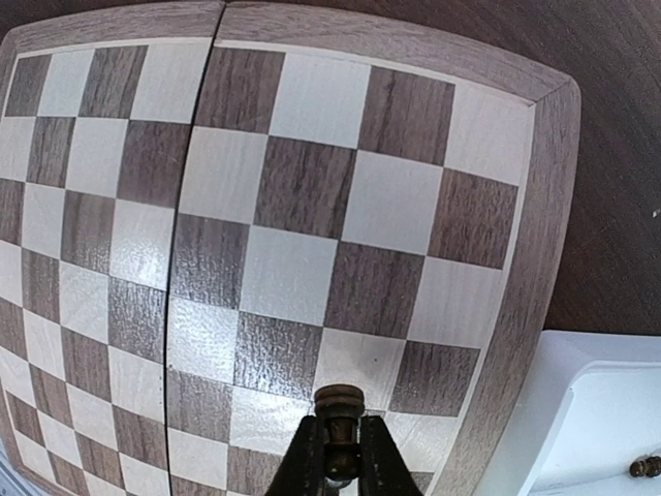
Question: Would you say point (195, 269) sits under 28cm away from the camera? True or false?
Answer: true

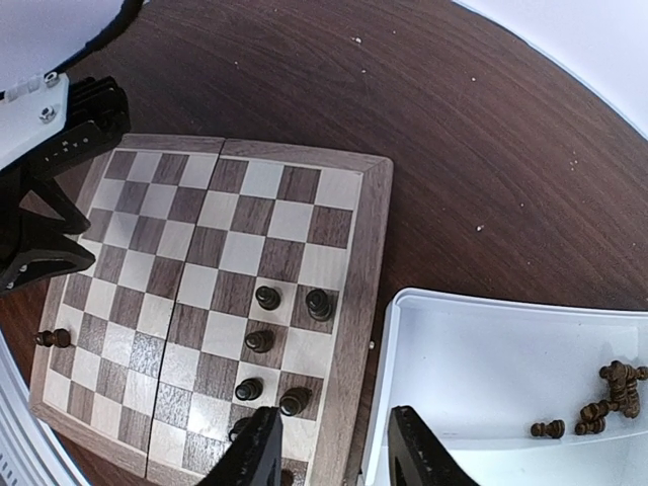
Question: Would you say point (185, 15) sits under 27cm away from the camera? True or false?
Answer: false

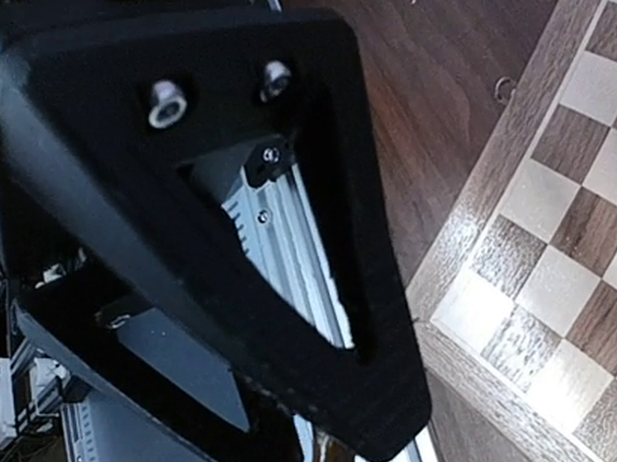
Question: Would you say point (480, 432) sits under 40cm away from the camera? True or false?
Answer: true

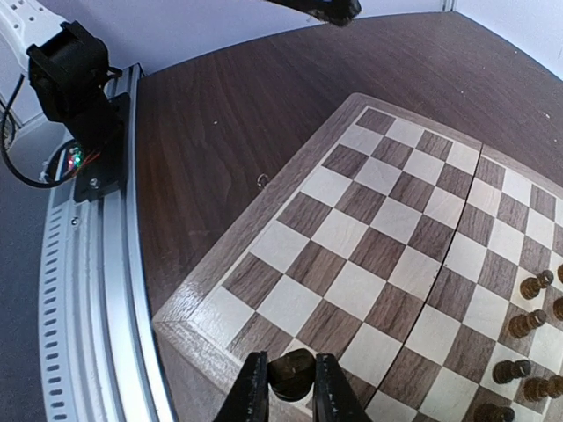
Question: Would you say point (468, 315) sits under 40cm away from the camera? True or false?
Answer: true

